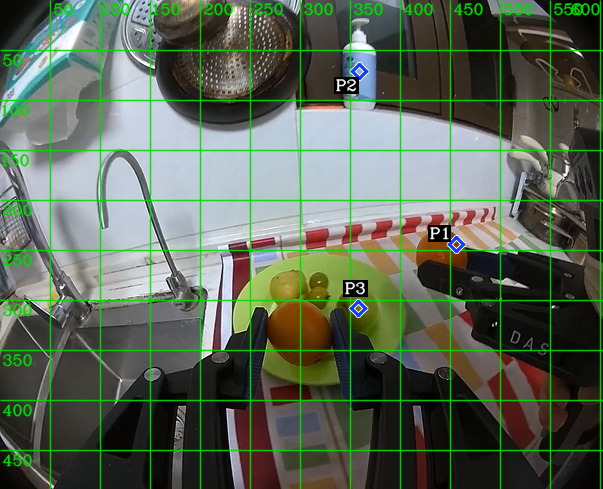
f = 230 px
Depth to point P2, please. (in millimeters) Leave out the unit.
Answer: 290
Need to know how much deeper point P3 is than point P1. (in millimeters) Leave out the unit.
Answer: 111
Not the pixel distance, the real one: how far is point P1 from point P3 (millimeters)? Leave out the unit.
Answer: 138
